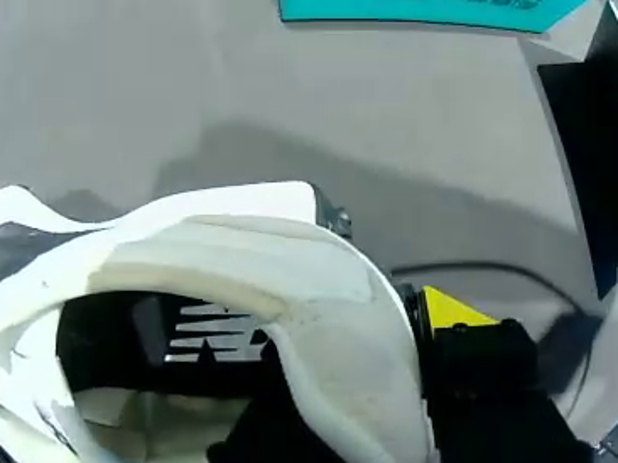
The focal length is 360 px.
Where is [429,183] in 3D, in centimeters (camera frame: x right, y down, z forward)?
(11.0, -4.3, 31.2)

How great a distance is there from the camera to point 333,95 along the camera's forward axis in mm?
303

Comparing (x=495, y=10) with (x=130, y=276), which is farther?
(x=495, y=10)

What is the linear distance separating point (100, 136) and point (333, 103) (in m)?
0.212

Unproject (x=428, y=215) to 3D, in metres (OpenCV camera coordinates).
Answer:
(0.106, -0.013, 0.310)

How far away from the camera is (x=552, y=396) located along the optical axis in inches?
12.54

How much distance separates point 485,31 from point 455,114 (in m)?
0.137

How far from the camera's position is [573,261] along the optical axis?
337 mm

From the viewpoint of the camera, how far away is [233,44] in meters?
0.290

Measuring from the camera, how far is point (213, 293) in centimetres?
8.3

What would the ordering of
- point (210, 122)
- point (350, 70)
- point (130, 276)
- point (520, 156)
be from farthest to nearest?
point (520, 156) → point (350, 70) → point (210, 122) → point (130, 276)

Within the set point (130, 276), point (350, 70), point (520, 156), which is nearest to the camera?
point (130, 276)

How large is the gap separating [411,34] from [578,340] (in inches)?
16.25

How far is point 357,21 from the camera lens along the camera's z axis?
312mm

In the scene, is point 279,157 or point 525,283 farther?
point 525,283

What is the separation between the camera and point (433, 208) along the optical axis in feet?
1.019

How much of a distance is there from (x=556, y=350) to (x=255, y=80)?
0.424 metres

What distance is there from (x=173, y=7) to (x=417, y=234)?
31.7 cm

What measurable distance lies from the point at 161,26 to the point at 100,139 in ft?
0.388

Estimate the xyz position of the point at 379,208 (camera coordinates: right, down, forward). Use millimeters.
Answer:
(60, -19, 302)

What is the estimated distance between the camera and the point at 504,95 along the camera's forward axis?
0.337 m

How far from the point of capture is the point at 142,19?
0.902 feet

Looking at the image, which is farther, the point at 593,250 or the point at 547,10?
the point at 593,250
